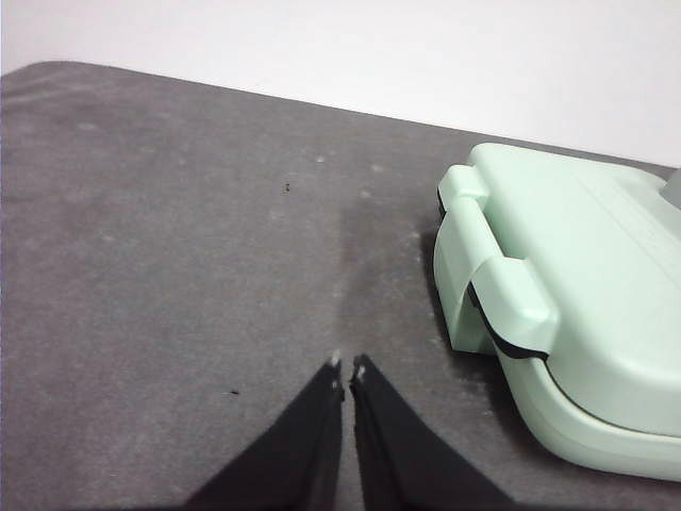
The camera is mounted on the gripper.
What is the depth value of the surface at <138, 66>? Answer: Approximately 66.5 centimetres.
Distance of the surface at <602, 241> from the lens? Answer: Approximately 27.9 centimetres.
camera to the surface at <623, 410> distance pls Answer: Approximately 20.3 centimetres.
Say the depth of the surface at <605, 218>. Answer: Approximately 30.5 centimetres.
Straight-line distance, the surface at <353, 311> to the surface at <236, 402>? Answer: Approximately 10.6 centimetres.
